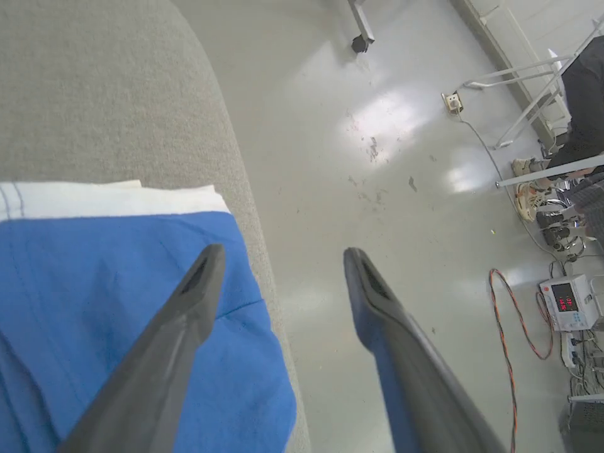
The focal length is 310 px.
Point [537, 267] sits 200 cm from the camera.
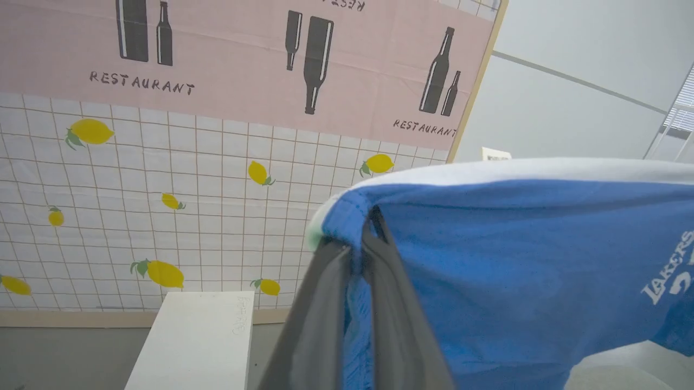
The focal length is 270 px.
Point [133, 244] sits 58 cm from the camera.
